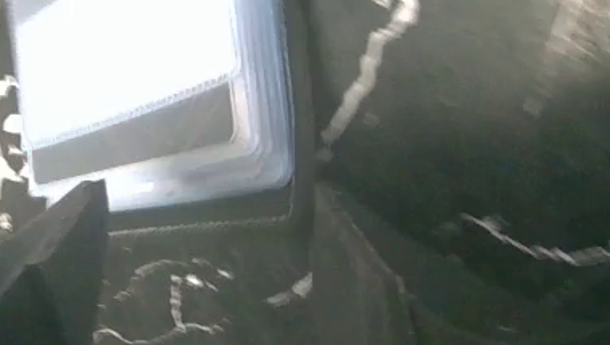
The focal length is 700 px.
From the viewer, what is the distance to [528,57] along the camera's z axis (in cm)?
12.2

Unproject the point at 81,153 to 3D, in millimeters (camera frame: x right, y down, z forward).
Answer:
(-60, -5, 182)

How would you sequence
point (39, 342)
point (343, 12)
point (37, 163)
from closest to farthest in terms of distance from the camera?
point (39, 342) < point (343, 12) < point (37, 163)

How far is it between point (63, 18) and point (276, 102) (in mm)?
75

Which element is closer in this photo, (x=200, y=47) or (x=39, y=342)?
(x=39, y=342)

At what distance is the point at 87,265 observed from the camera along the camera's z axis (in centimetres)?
13.9

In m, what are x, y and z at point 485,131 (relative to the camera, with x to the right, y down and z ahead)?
(0.032, -0.008, 0.130)

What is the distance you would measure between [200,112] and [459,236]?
5.9cm

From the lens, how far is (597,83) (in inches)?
4.59

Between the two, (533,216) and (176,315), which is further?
(176,315)

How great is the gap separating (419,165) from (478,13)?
0.031 metres

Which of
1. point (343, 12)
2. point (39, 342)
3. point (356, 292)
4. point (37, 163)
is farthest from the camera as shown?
point (37, 163)

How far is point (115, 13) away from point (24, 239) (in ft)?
0.255

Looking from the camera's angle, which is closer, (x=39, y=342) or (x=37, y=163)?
(x=39, y=342)

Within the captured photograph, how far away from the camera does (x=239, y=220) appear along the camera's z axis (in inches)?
6.93

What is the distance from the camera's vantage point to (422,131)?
0.138 m

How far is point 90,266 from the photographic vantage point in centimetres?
14.2

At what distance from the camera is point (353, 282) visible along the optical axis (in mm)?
124

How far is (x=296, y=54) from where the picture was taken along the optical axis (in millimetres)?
149

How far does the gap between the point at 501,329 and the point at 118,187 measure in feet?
0.402

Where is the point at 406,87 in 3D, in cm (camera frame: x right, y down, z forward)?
(1.9, -1.7, 13.8)

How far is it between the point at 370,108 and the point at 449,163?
0.064 feet

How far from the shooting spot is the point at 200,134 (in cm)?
15.3
